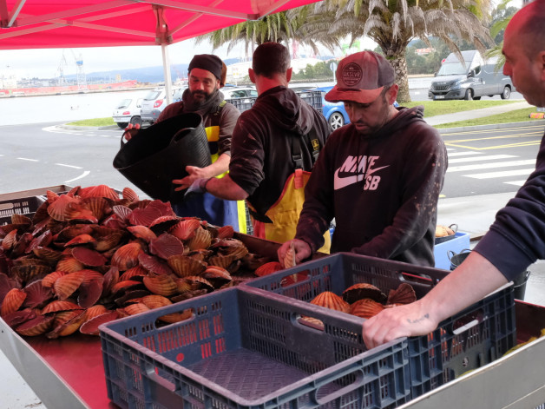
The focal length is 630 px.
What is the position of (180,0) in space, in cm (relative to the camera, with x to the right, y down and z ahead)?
(-73, -162, 507)

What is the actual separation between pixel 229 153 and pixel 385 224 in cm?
164

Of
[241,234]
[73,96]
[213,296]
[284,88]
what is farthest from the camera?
[73,96]

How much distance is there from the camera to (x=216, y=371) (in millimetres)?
1583

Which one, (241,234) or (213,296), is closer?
(213,296)

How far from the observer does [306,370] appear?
1.52 meters

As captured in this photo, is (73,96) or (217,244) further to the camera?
(73,96)

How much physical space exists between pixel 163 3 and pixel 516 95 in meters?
29.1

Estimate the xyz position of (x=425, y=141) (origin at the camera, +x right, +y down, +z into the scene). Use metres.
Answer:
(0.55, -0.23, 2.28)

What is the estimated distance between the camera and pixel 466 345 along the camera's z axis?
139 cm

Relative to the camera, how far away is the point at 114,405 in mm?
1531

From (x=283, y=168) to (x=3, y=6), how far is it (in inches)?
109

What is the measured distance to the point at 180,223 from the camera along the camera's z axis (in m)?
2.39

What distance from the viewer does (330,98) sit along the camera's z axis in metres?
2.40

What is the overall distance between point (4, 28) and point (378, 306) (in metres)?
4.34

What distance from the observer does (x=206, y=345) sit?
163cm

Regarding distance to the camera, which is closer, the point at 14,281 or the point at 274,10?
the point at 14,281

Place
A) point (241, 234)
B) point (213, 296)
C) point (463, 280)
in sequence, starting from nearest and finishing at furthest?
point (463, 280) → point (213, 296) → point (241, 234)

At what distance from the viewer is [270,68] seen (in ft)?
10.6

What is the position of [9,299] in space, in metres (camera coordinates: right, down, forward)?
(-0.86, 0.31, 2.12)

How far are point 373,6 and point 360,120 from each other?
56.3 feet

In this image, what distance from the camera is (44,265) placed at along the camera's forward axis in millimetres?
2330

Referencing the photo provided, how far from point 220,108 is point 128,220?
1.63 meters
